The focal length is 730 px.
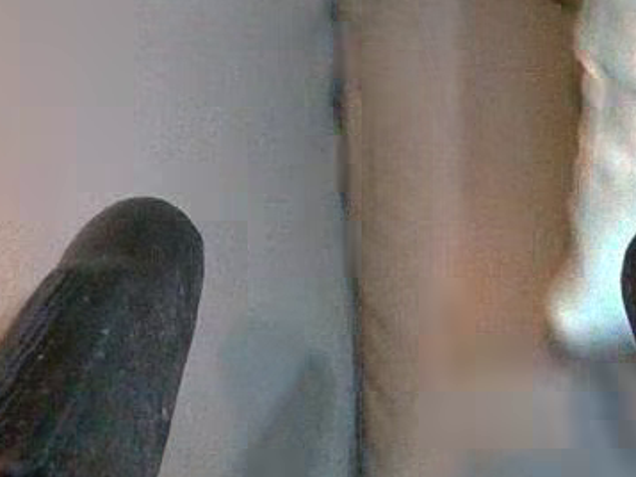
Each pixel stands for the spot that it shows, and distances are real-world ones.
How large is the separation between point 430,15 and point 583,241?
116 millimetres

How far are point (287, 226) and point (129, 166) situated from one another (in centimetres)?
5.4

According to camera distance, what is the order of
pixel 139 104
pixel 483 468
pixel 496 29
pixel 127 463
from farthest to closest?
pixel 496 29
pixel 483 468
pixel 139 104
pixel 127 463

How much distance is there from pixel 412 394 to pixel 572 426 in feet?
0.160

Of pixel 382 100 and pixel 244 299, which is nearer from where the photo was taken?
pixel 244 299

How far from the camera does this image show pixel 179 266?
0.095 meters

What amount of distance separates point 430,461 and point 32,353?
181 mm

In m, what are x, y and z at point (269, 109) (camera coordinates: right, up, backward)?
(-0.015, 0.040, -0.225)

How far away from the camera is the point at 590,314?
21.1 centimetres

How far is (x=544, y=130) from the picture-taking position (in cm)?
24.3

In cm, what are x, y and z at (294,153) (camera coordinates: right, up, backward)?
(-0.7, 2.7, -22.9)

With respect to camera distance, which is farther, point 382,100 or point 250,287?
point 382,100

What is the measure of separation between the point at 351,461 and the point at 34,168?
13.2cm

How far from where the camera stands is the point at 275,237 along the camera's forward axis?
0.697 ft

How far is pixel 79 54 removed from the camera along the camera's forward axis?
18.4 centimetres

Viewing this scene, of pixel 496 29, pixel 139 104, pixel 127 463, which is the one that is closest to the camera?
pixel 127 463

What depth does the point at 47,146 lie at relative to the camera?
0.174 meters

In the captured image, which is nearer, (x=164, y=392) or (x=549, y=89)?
(x=164, y=392)

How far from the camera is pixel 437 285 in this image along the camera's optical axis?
23.0 centimetres

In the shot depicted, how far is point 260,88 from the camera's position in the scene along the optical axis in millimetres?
224

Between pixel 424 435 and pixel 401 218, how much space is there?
6.9cm

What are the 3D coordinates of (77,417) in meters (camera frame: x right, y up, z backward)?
(-0.021, -0.016, -0.067)

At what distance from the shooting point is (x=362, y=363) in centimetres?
23.2
